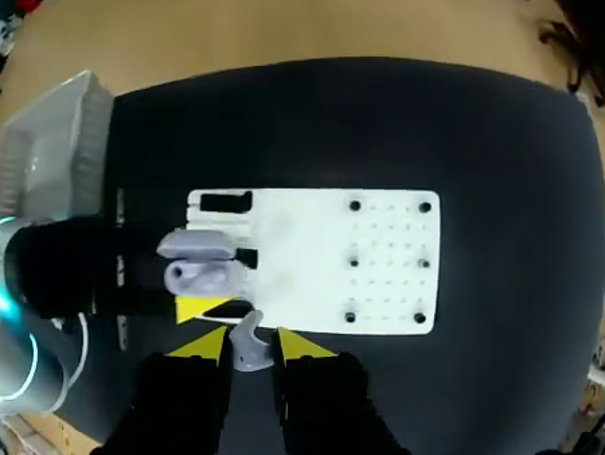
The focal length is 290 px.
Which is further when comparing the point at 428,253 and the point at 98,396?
the point at 98,396

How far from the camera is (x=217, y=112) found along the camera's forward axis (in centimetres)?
34.5

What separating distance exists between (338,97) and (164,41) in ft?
5.01

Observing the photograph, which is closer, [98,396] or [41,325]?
[98,396]

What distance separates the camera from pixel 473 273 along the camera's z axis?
0.29 metres

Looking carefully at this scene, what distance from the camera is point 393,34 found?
109.6 centimetres

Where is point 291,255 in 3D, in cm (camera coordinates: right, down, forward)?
(-1.2, 3.0, 31.3)

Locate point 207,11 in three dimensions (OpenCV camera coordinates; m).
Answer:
(-0.491, -1.255, 1.226)

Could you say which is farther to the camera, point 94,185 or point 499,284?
point 94,185

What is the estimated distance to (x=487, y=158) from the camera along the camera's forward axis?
0.981ft

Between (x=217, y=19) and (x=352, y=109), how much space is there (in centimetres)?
143.3

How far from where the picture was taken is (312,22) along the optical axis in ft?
3.76

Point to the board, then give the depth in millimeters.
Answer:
(385, 259), 301 millimeters

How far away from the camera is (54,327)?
0.36m

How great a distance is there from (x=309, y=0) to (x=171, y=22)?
0.83m

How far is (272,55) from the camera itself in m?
1.15

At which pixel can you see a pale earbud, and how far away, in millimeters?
(248, 353), 96 millimeters

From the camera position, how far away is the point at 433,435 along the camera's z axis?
0.28 m

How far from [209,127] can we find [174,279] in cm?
24.7
